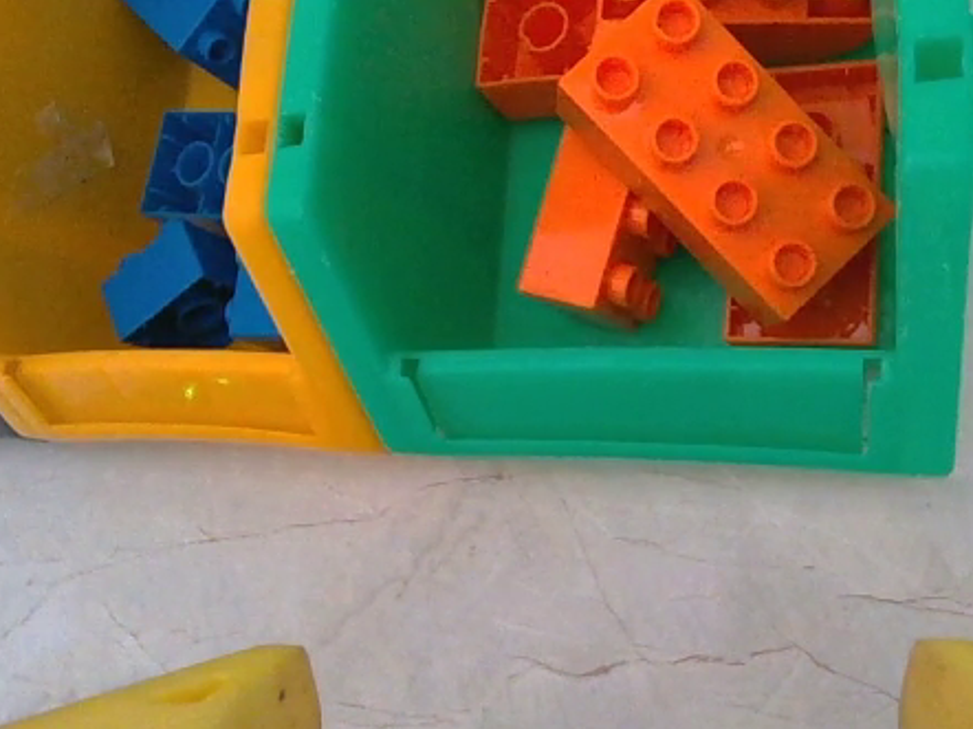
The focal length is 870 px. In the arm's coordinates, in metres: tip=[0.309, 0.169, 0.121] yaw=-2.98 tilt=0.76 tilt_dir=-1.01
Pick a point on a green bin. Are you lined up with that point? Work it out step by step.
Green bin: pixel (648, 408)
Where the gripper would land if lowered vertically: (773, 621)
Gap right in the image ≈ -0.015 m
Gap up in the image ≈ 0.042 m
Image right, in the arm's axes = (cos(yaw), sin(yaw)) = (cos(-2.98), sin(-2.98)) = (-0.987, -0.161)
Image up, in the arm's axes = (-sin(yaw), cos(yaw)) = (0.161, -0.987)
Move = gap right * image right + gap up * image up = -0.015 * (-0.987, -0.161) + 0.042 * (0.161, -0.987) = (0.022, -0.039) m
Target = tip + move = (0.309, 0.169) + (0.022, -0.039) = (0.331, 0.130) m
Length of the move = sqrt(0.022^2 + (-0.039)^2) = 0.045 m
Lined up (within 0.02 m)? 0.045 >= 0.02, so no
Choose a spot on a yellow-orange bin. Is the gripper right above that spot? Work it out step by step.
Yellow-orange bin: pixel (164, 393)
Where the gripper would land if lowered vertically: (773, 621)
Gap right in the image ≈ -0.136 m
Gap up in the image ≈ 0.054 m
Image right, in the arm's axes = (cos(yaw), sin(yaw)) = (cos(-2.98), sin(-2.98)) = (-0.987, -0.161)
Image up, in the arm's axes = (-sin(yaw), cos(yaw)) = (0.161, -0.987)
Move = gap right * image right + gap up * image up = -0.136 * (-0.987, -0.161) + 0.054 * (0.161, -0.987) = (0.143, -0.031) m
Target = tip + move = (0.309, 0.169) + (0.143, -0.031) = (0.452, 0.138) m
Length of the move = sqrt(0.143^2 + (-0.031)^2) = 0.146 m
Lined up (within 0.02 m)? 0.146 >= 0.02, so no
